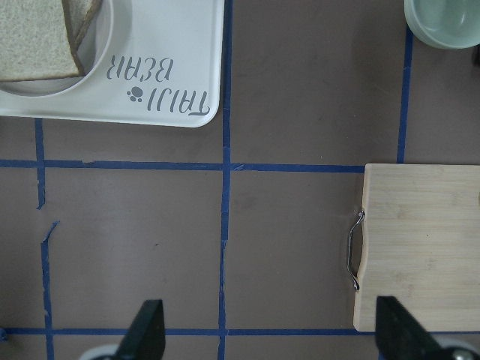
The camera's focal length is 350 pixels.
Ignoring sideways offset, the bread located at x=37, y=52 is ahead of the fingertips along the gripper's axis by 26.6 cm.
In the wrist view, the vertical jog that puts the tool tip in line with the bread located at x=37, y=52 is 17.9 cm up.
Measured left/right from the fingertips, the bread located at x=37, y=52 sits 25.1 cm left.
